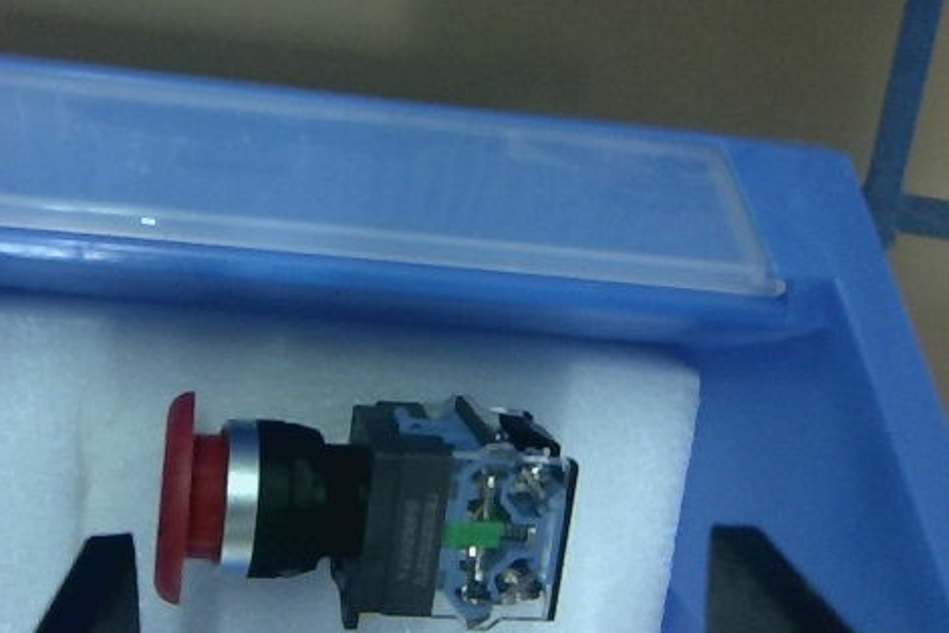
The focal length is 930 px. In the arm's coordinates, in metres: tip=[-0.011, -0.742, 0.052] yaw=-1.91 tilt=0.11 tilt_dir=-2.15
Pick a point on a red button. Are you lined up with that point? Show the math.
Red button: pixel (365, 507)
Where the gripper would land: (398, 505)
Offset right in the picture ≈ -0.006 m
Offset up in the picture ≈ -0.001 m
Picture right, in the arm's axes = (cos(yaw), sin(yaw)) = (cos(-1.91), sin(-1.91)) = (-0.333, -0.943)
Picture up, in the arm's axes = (-sin(yaw), cos(yaw)) = (0.943, -0.333)
Move = offset right × picture right + offset up × picture up = -0.006 × (-0.333, -0.943) + (-0.001) × (0.943, -0.333) = (0.001, 0.006) m
Goal = tip + move = (-0.011, -0.742) + (0.001, 0.006) = (-0.010, -0.736) m
Distance to move = √(0.001² + 0.006²) = 0.006 m
Lined up (within 0.02 m)? 0.006 < 0.02, so yes
